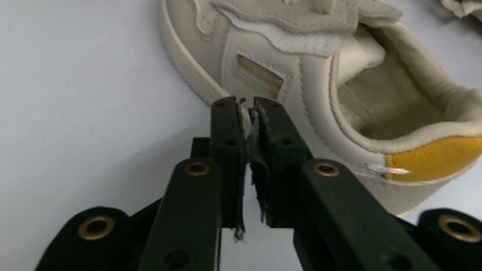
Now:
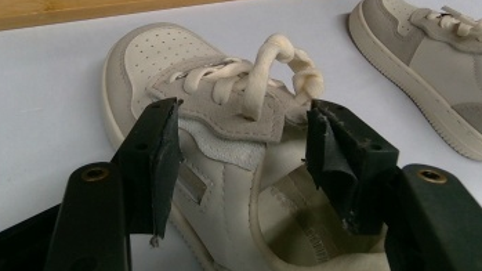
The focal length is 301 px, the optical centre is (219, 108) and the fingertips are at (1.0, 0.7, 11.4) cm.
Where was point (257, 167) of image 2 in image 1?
[334, 54]
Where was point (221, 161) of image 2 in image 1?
[297, 53]
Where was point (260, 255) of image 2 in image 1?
[343, 134]
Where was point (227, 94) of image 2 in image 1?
out of view
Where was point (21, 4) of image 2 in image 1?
out of view
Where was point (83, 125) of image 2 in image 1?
[147, 52]
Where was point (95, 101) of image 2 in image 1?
[156, 30]
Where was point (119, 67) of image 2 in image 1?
out of view
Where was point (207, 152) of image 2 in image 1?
[283, 48]
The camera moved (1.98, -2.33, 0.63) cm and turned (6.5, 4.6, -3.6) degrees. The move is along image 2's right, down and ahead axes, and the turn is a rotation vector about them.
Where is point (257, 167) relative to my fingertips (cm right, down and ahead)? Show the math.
Match in image 1: (334, 54)
Lens distortion: small
Corrected for the turn = (334, 54) rotated by (-6.5, -4.6, 3.6) degrees = (308, 96)
Parallax in y = 96 − 167 = -71 px
Pixels from centre = 96 − 108 = -12 px
Depth = (focal length × move down − pixels from centre × move ahead) / parallax = (301 × (-2.33) − (-12) × 0.63) / (-71) = (-701.33 − (-7.56)) / (-71) = -693.77 / (-71) = 9.8 cm
Right of the camera = (x − centre x) × depth / focal length = (257 − 219) × 9.8 / 301 = 1.2 cm
Down from the camera = (y − centre y) × depth / focal length = (167 − 108) × 9.8 / 301 = 1.9 cm
Offset = (right, down, depth) − fingertips = (1.2, 1.9, 9.8) − (1.0, 0.7, 11.4) = (0.2, 1.2, -1.6) cm
Between the fingers? yes
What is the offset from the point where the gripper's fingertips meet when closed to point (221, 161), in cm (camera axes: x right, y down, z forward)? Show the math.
Match in image 1: (297, 53)
Lens distortion: small
Corrected for the turn = (297, 53) rotated by (-6.5, -4.6, 3.6) degrees = (273, 92)
Parallax in y = 92 − 161 = -69 px
Pixels from centre = 92 − 108 = -16 px
Depth = (focal length × move down − pixels from centre × move ahead) / parallax = (301 × (-2.33) − (-16) × 0.63) / (-69) = (-701.33 − (-10.08)) / (-69) = -691.25 / (-69) = 10.0 cm
Right of the camera = (x − centre x) × depth / focal length = (221 − 219) × 10.0 / 301 = 0.1 cm
Down from the camera = (y − centre y) × depth / focal length = (161 − 108) × 10.0 / 301 = 1.8 cm
Offset = (right, down, depth) − fingertips = (0.1, 1.8, 10.0) − (1.0, 0.7, 11.4) = (-0.9, 1.1, -1.4) cm
Between the fingers? yes
